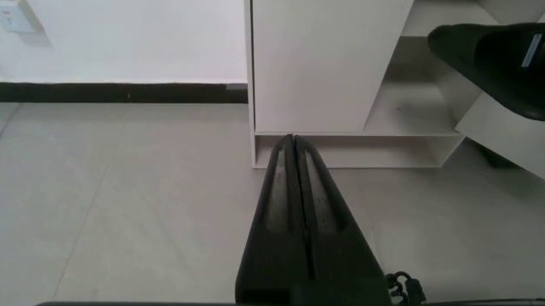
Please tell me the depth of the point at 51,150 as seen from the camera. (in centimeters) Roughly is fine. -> 63 cm
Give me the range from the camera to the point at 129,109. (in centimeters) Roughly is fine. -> 70 cm
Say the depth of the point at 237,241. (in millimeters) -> 520 mm
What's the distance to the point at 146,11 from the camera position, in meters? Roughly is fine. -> 0.57 m
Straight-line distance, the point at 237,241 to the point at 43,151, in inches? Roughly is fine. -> 19 in
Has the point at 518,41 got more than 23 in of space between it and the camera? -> no
